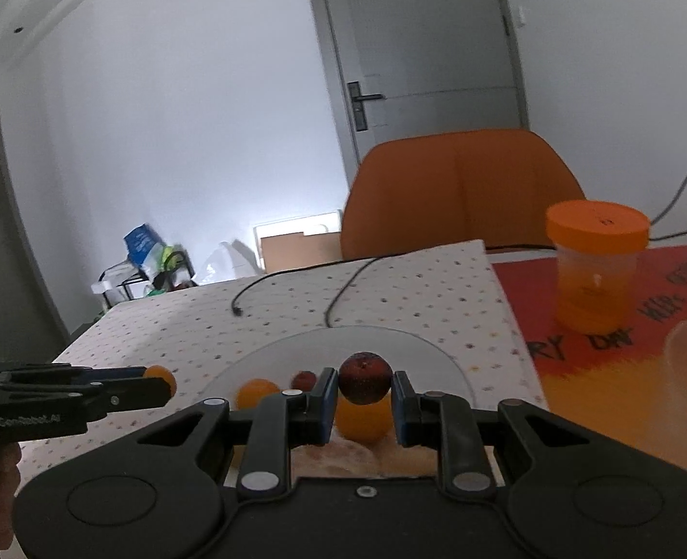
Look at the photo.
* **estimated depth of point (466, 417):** 80 mm
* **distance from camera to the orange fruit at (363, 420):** 217 mm
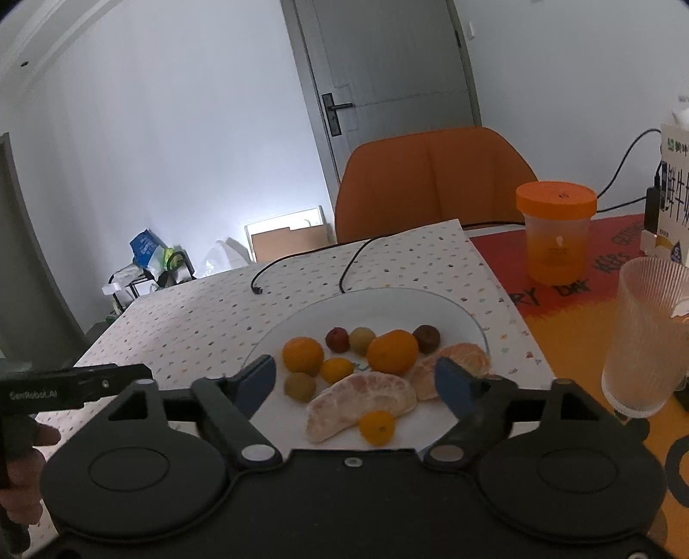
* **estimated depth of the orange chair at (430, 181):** 709 mm
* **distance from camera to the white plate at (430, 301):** 303 mm
